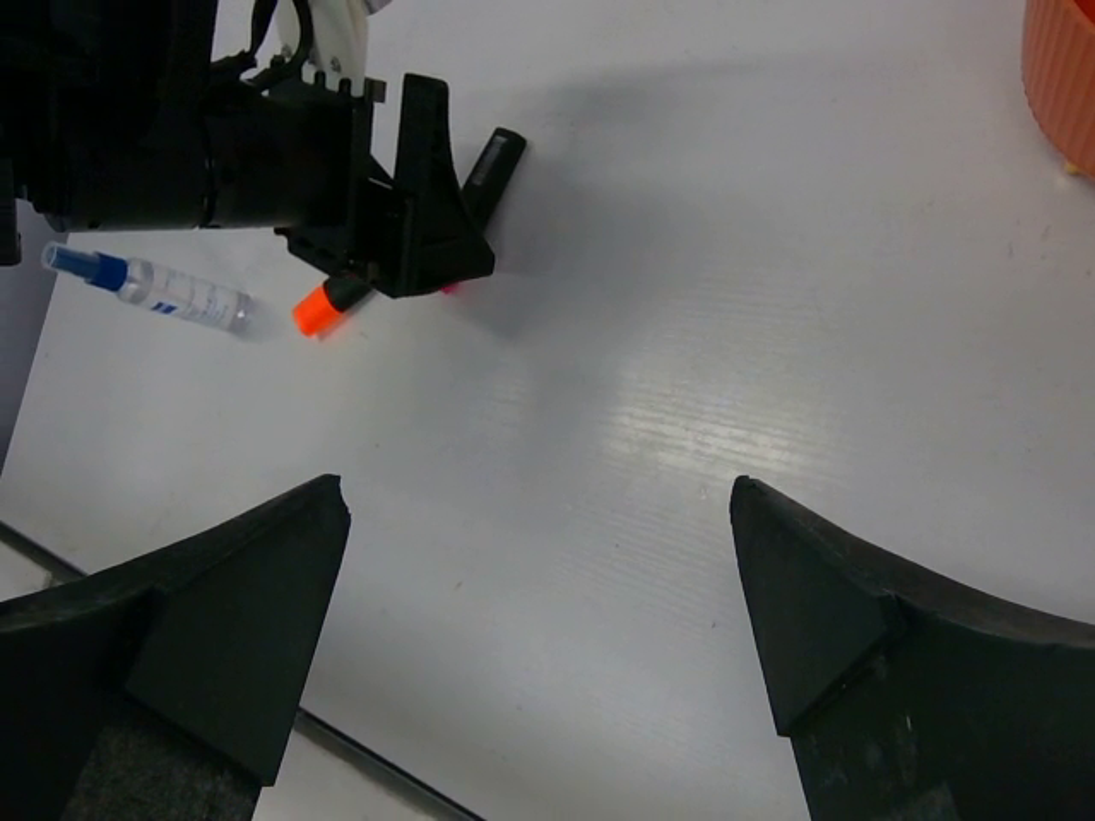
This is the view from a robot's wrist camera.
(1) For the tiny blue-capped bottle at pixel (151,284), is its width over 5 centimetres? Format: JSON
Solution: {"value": false}
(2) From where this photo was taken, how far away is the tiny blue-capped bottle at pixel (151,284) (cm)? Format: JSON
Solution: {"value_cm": 43.7}
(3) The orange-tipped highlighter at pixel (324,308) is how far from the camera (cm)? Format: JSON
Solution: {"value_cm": 44.4}
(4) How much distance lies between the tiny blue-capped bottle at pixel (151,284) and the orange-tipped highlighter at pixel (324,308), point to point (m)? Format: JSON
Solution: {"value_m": 0.113}
